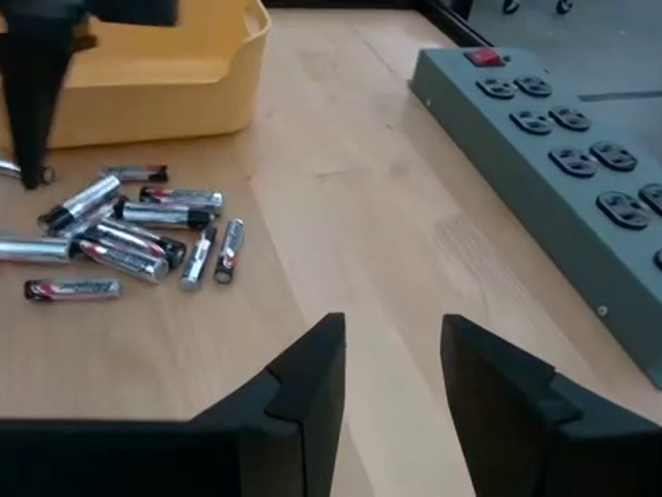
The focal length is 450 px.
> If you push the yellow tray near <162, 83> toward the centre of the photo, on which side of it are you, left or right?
Left
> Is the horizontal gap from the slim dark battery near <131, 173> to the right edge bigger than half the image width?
Yes
